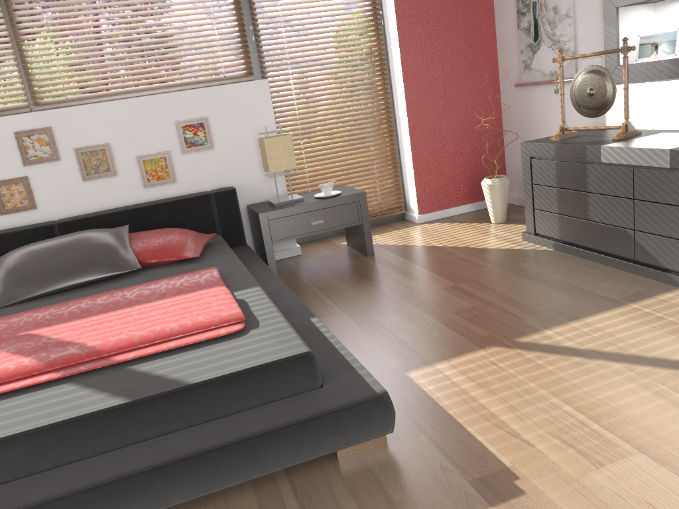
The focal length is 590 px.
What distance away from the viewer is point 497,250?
3.54 meters

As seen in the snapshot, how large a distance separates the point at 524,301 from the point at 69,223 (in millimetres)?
2567

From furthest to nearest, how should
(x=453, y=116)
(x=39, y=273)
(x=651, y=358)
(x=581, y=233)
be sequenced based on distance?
1. (x=453, y=116)
2. (x=581, y=233)
3. (x=39, y=273)
4. (x=651, y=358)

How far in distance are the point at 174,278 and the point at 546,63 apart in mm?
2828

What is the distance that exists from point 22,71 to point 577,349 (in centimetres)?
352

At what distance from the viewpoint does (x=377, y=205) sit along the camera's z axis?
4.55 m

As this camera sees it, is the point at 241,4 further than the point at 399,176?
No

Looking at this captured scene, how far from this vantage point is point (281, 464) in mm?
1660

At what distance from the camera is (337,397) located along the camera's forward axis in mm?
1743

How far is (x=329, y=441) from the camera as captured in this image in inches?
66.6

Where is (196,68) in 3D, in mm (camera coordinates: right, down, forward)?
(-957, -1246, 3940)

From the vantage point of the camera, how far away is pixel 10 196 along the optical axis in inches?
137

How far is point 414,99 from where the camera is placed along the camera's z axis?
4.29 m

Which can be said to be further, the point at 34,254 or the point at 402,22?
the point at 402,22

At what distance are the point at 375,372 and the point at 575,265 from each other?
1.43 meters

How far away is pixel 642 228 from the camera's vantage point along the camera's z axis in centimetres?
276

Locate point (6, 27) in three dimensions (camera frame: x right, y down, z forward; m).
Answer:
(-2.00, -1.36, 3.53)

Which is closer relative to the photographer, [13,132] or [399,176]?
[13,132]

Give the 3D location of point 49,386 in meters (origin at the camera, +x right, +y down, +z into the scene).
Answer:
(-0.90, 0.41, 1.83)

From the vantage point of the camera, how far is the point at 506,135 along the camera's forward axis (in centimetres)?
456

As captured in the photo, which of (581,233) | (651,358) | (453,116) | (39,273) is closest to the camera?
(651,358)

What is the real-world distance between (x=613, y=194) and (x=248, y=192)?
2.22m

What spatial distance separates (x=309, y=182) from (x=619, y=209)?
218 cm
